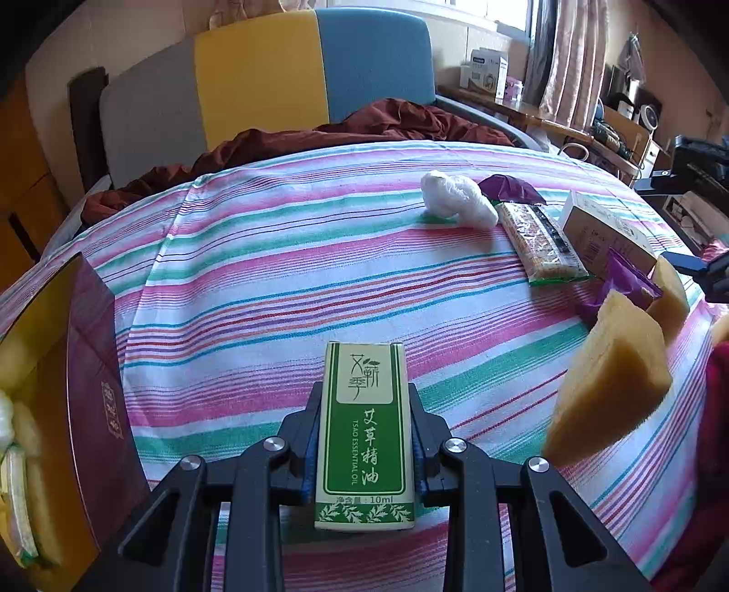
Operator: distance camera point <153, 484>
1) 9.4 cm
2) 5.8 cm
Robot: 1
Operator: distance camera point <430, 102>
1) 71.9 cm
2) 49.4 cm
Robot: 1
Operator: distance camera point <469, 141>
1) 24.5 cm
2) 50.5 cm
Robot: 2
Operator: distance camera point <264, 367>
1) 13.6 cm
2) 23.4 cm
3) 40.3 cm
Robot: 1
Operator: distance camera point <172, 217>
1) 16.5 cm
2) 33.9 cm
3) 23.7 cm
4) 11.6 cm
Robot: 3
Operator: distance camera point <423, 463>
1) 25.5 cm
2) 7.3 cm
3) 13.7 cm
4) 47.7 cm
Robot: 2
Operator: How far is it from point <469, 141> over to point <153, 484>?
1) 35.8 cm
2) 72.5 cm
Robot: 2
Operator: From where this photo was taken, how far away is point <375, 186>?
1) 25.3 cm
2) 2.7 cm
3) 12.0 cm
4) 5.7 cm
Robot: 1
